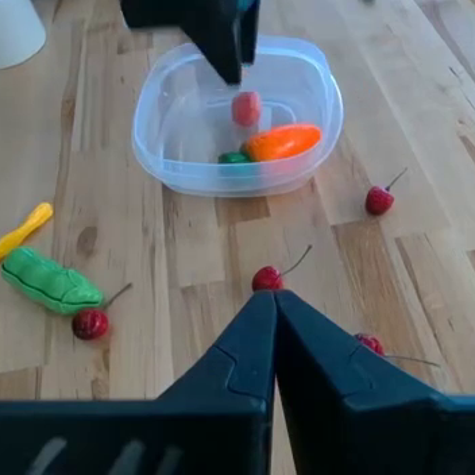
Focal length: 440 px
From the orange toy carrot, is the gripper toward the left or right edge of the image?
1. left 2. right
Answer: 1
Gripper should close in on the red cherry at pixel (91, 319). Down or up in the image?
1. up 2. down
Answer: 2
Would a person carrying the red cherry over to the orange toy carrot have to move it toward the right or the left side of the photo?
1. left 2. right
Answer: 2
